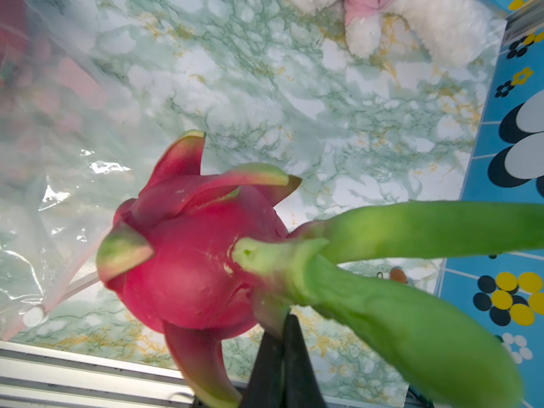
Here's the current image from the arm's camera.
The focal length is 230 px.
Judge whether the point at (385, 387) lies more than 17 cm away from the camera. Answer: yes
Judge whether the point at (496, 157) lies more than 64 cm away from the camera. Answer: no
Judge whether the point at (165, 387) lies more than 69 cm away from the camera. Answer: no
